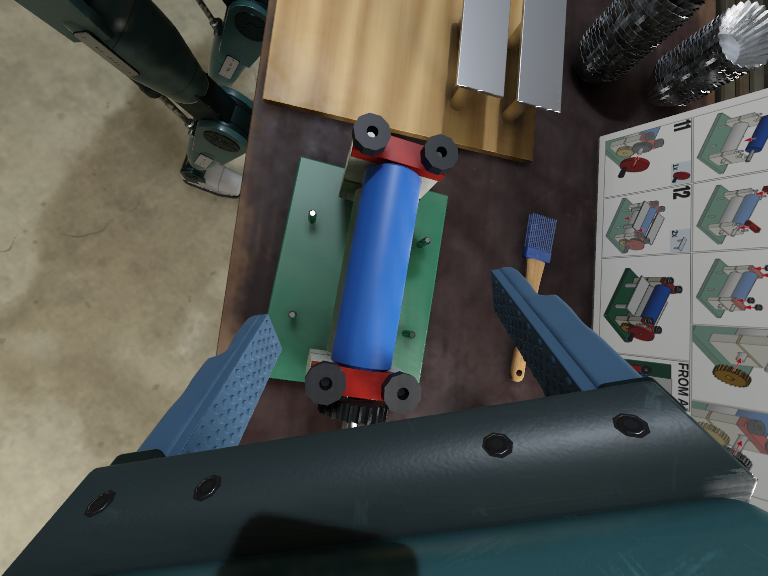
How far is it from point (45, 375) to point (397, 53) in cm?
130.1

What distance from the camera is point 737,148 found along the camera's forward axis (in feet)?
1.192

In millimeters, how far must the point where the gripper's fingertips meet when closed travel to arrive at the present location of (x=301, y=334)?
211

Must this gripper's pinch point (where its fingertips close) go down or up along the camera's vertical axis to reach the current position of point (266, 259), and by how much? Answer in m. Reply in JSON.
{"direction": "up", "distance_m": 0.041}

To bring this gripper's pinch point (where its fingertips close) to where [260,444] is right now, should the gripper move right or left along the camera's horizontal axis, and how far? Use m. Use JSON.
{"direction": "left", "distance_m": 0.022}

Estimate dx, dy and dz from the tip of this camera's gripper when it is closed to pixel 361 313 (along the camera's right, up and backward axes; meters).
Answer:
(-0.015, -0.008, -0.094)

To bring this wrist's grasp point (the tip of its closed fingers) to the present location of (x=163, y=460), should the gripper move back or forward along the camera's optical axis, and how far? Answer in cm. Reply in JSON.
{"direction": "back", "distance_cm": 8.5}

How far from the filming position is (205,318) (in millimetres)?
1115

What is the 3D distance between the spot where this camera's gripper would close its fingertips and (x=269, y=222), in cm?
25.5

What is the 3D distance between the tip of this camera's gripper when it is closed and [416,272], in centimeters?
22.9

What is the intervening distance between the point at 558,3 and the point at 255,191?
0.398m

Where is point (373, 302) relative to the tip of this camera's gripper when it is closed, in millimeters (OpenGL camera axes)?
(-6, 0, -95)

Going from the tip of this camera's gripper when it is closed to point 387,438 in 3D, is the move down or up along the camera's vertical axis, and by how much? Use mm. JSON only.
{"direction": "down", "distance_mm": 16}

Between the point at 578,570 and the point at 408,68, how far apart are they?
1.530ft

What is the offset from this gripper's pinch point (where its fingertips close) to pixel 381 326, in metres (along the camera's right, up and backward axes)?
(0.000, -0.018, -0.095)

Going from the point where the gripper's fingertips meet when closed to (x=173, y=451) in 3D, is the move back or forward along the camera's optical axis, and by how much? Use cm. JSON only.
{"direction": "back", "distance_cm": 6.5}

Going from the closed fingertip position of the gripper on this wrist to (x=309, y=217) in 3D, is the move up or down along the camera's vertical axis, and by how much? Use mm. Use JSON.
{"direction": "up", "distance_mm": 80}

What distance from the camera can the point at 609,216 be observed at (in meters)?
0.443

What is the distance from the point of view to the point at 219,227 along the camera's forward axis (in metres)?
1.145

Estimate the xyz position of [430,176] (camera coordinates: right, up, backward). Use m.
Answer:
(0.038, 0.091, -0.276)
